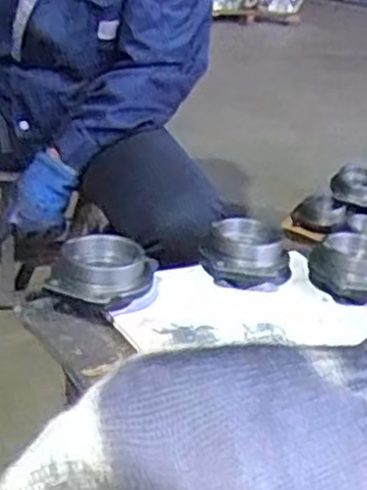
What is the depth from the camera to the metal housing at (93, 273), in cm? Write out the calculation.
Edge pixels: (50, 270), (156, 269)
Physical size parallel to the image plane: about 11.2 cm
Size in the image = sqrt((156 - 50)^2 + (270 - 269)^2) = 106 px
Focal length: about 750 px
Depth = focal length * physical size / size in the image = 750 * 11.2 / 106 = 79.2 cm
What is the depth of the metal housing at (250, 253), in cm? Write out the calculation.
Edge pixels: (200, 258), (289, 258)
Physical size parallel to the image plane: about 10.7 cm
Size in the image = 289 - 200 = 89 px
Depth = focal length * physical size / size in the image = 750 * 10.7 / 89 = 90.2 cm
